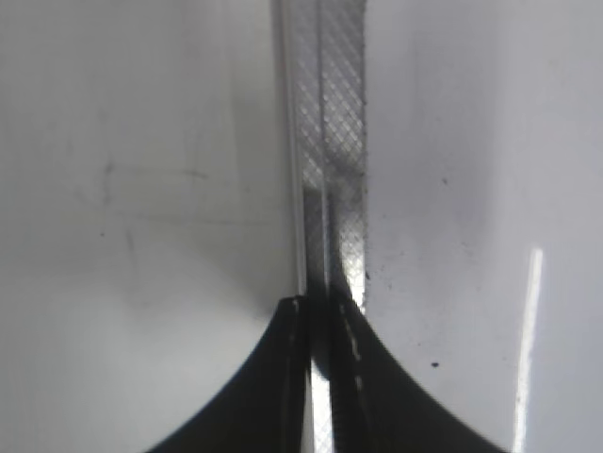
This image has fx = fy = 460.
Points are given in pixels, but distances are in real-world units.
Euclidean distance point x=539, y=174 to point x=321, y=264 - 6.4 cm
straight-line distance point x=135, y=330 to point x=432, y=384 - 9.0 cm
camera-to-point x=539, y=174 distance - 12.7 cm
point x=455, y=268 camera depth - 12.8 cm
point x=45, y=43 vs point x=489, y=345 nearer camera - point x=45, y=43
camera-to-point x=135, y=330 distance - 13.5 cm
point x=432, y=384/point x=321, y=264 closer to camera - point x=321, y=264
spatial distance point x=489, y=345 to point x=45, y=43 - 14.3 cm
